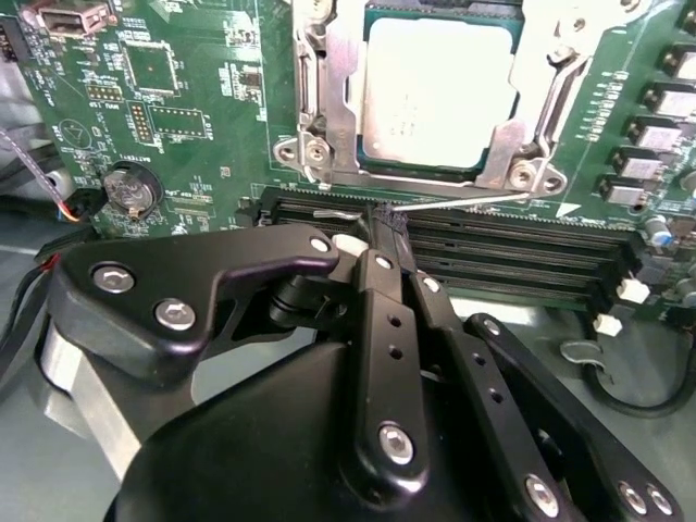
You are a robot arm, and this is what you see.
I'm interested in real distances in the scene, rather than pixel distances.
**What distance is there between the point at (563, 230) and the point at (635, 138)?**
0.040 m

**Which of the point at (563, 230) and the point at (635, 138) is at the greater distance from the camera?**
The point at (563, 230)

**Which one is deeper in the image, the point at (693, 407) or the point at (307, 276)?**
The point at (693, 407)

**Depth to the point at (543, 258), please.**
0.170 m

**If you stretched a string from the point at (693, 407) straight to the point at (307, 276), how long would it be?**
0.160 m

